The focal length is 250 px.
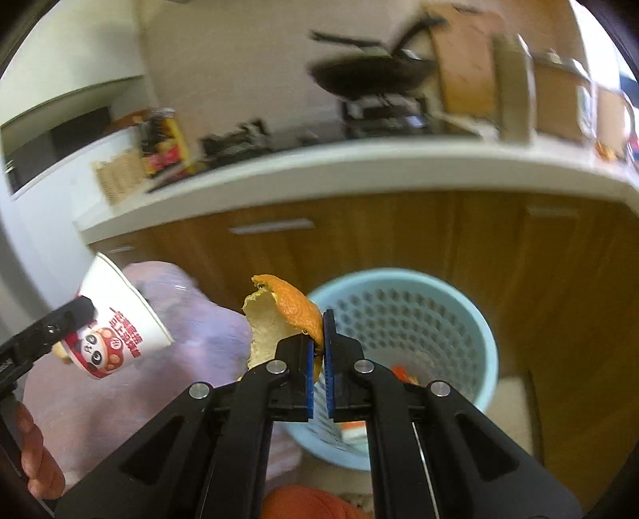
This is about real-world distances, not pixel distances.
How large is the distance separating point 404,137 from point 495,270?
0.291 meters

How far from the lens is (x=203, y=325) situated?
0.284 meters

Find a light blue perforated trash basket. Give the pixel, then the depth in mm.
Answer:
(451,319), 300 mm

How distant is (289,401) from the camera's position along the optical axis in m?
0.066

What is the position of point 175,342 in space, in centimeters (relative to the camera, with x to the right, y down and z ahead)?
(-16.8, 9.8, 24.4)

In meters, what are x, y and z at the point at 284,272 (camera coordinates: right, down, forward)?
(-0.063, 0.023, 0.464)

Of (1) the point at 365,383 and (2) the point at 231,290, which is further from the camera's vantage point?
(2) the point at 231,290

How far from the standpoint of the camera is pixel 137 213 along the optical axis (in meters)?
0.416

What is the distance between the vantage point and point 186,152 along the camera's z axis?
0.893 meters

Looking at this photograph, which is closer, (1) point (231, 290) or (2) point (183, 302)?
(2) point (183, 302)

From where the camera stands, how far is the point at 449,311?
0.301 m

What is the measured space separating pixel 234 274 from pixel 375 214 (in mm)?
311

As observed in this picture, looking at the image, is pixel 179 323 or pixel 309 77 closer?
pixel 179 323

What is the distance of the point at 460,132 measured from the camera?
0.329 meters

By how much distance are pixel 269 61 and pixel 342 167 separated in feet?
2.341

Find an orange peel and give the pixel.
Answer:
[280, 315]

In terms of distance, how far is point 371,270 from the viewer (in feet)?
1.394

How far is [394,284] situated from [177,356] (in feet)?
1.008

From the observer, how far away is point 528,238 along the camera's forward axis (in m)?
0.316
